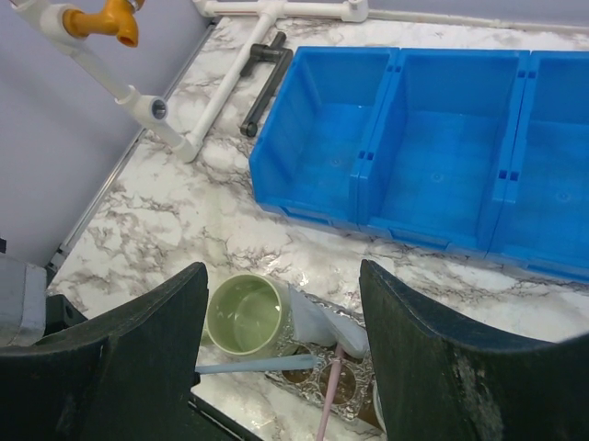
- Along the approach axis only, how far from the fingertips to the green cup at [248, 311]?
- ~137 mm
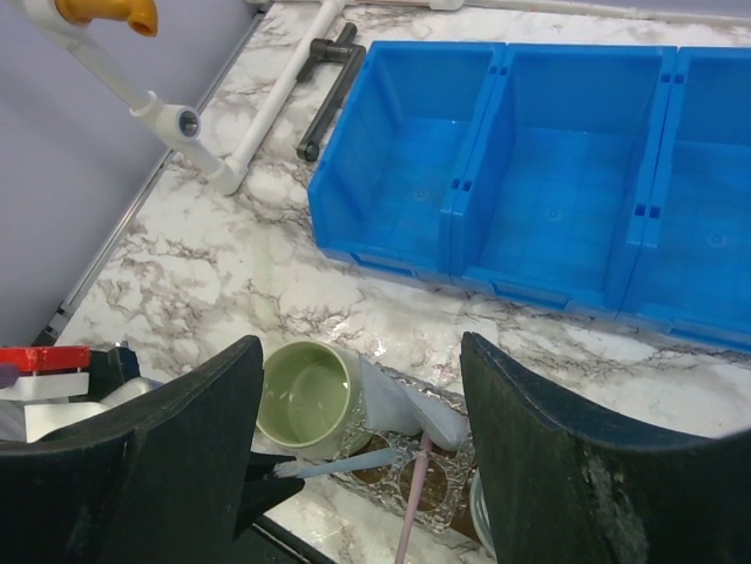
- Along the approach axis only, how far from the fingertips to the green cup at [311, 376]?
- ~151 mm
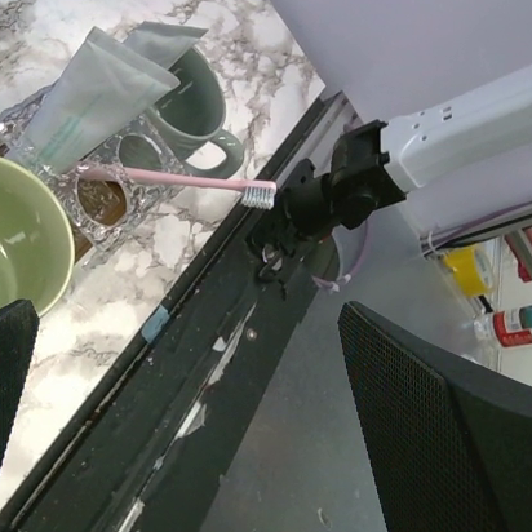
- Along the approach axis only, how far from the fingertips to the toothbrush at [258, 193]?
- ~151 mm
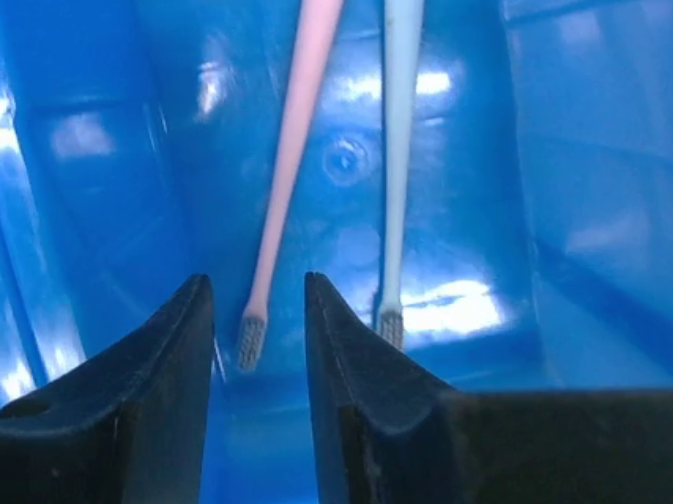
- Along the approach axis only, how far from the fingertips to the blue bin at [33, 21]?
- ~33 mm
